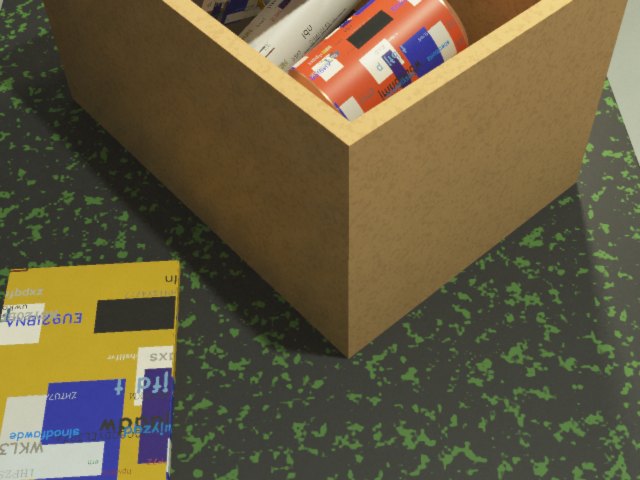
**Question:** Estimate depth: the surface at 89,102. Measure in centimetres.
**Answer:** approximately 83.3 centimeters

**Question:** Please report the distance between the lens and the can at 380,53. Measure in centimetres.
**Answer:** approximately 60.9 centimeters

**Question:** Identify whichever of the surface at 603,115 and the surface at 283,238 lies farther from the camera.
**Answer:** the surface at 603,115

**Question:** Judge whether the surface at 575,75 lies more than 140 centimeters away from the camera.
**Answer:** nope

